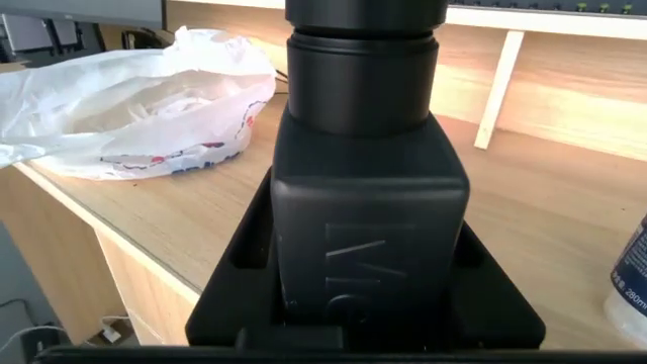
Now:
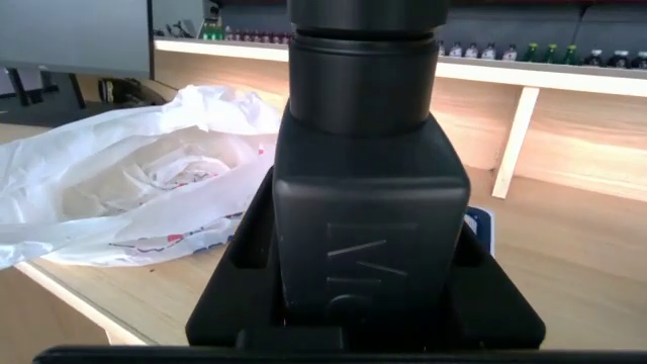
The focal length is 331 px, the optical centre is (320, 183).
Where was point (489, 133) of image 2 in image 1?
[483, 86]
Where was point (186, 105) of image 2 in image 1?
[183, 48]
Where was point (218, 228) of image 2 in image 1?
[196, 153]
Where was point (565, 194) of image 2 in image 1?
[553, 149]
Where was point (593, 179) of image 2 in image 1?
[586, 135]
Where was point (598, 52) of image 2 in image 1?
out of view
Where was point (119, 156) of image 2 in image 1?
[125, 94]
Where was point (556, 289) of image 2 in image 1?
[501, 224]
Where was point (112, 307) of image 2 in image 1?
[99, 210]
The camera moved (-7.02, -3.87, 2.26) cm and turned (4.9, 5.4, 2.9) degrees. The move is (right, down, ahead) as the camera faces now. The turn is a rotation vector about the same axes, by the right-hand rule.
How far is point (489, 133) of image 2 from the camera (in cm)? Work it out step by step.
In image 1: (483, 86)
Lens distortion: small
Corrected for the turn = (483, 86) rotated by (-4.9, -5.4, -2.9) degrees = (439, 112)
Shift in x = 439 − 489 = -50 px
Pixels from centre = 439 − 320 = 119 px
Depth = (focal length × move right − pixels from centre × move ahead) / shift = (331 × (-7.02) − 119 × 2.26) / (-50) = (-2323.62 − 268.94) / (-50) = -2592.56 / (-50) = 51.9 cm
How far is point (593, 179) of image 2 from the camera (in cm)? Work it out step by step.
In image 1: (586, 135)
Lens distortion: small
Corrected for the turn = (586, 135) rotated by (-4.9, -5.4, -2.9) degrees = (534, 154)
Shift in x = 534 − 593 = -59 px
Pixels from centre = 534 − 320 = 214 px
Depth = (focal length × move right − pixels from centre × move ahead) / shift = (331 × (-7.02) − 214 × 2.26) / (-59) = (-2323.62 − 483.64) / (-59) = -2807.26 / (-59) = 47.6 cm
